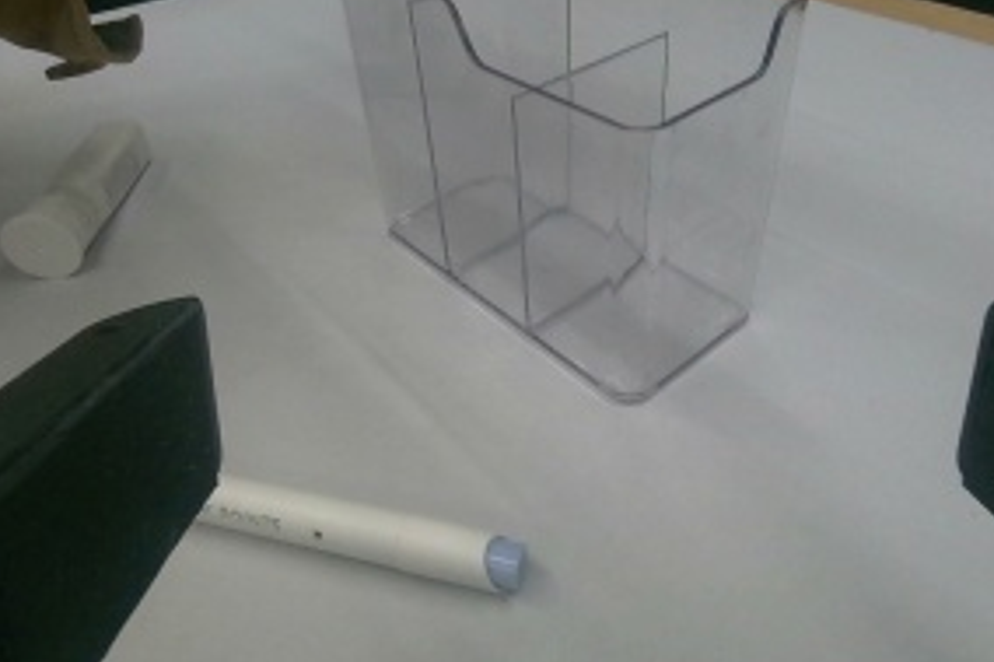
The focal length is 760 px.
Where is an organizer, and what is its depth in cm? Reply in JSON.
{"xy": [568, 152], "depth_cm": 18.0}
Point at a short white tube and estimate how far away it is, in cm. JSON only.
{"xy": [78, 197], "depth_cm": 28.5}
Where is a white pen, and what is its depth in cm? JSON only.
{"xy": [358, 527], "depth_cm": 17.6}
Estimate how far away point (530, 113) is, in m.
0.185
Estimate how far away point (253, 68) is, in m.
0.425
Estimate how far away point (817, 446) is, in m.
0.200
